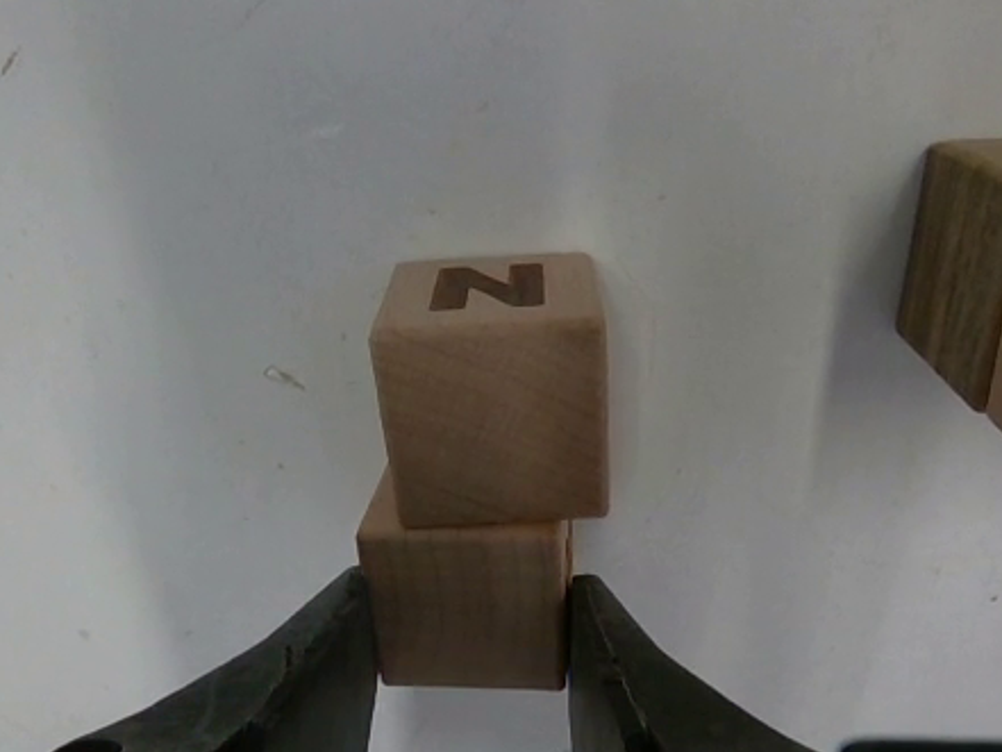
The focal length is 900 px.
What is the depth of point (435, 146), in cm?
13.0
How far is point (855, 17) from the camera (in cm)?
12.0
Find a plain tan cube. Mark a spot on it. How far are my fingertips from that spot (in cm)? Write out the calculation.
Where the fingertips would meet: at (472, 590), depth ~ 14.9 cm
Plain tan cube: at (466, 598), depth ~ 13.2 cm
Ahead = object depth - fingertip depth = 13.2 - 14.9 = -1.7 cm
Right of the fingertips ~ 0.0 cm
Down from the fingertips ~ -0.1 cm
Straight-line distance = sqrt(ahead**2 + right**2 + down**2) = sqrt((-1.7)**2 + 0.0**2 + (-0.1)**2) = 1.7 cm
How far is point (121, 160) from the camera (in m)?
0.13
